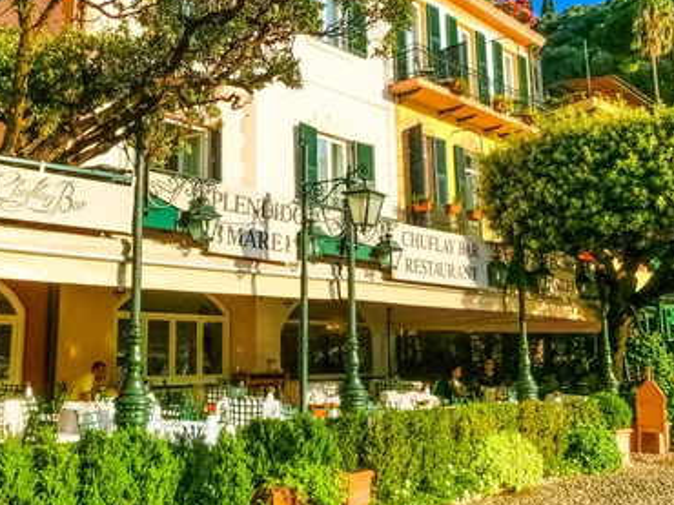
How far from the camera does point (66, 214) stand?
8.20 meters

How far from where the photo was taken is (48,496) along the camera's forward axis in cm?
564

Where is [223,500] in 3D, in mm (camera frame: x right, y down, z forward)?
(-1020, 2202, 6836)

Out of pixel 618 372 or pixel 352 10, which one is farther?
pixel 618 372

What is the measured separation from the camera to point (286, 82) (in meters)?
10.3

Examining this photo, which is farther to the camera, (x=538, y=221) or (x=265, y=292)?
(x=538, y=221)

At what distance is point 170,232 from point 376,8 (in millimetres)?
3867

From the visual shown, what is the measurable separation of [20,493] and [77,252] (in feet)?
10.6

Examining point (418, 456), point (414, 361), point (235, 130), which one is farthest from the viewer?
point (414, 361)

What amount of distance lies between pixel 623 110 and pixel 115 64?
10.3 m

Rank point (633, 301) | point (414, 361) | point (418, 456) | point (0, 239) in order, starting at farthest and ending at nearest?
point (414, 361)
point (633, 301)
point (418, 456)
point (0, 239)

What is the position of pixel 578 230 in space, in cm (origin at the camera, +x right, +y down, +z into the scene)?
(459, -43, 1506)

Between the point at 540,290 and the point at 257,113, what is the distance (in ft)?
23.2

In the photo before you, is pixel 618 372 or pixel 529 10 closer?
pixel 618 372

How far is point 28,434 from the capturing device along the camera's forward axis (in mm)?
9652

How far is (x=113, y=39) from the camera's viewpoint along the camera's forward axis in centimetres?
982

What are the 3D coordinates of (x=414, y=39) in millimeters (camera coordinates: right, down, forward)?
(1841, -5117, 18359)

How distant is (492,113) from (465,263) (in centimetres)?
606

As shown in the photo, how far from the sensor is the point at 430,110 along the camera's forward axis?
18.5 metres

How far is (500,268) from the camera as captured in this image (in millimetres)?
15345

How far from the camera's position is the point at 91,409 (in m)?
9.84

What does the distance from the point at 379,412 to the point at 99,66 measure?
5524mm

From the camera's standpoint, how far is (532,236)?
1548cm
